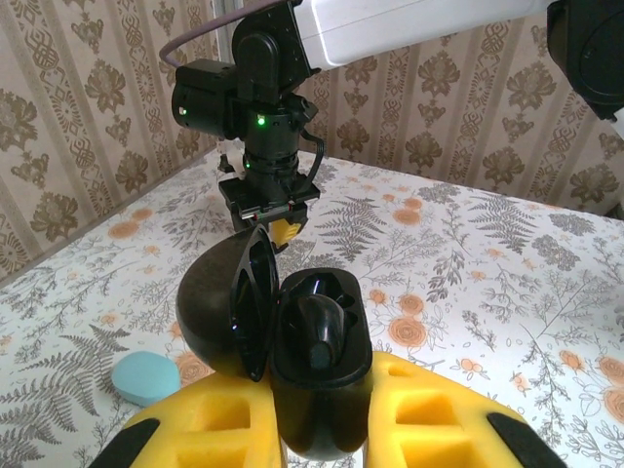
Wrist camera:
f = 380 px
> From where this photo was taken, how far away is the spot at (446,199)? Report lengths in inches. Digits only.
24.2
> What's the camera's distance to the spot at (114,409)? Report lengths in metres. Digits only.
0.330
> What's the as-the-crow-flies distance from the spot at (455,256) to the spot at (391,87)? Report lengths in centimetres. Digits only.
34.0
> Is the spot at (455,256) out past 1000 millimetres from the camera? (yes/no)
No.
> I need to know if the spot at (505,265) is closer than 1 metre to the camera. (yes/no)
Yes.
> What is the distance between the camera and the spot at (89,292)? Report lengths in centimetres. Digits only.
43.8
